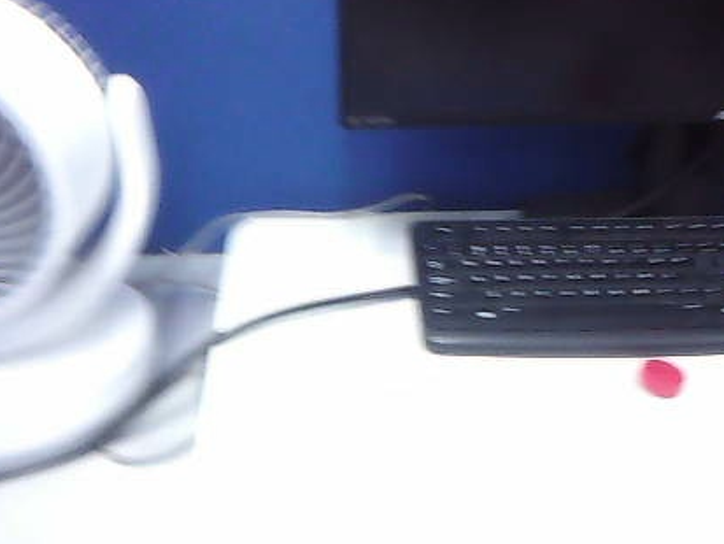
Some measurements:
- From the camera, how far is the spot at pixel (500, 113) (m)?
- The depth is 0.600 m.
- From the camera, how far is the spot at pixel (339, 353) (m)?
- The depth is 0.577 m.
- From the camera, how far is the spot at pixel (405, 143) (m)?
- The depth is 0.754 m.
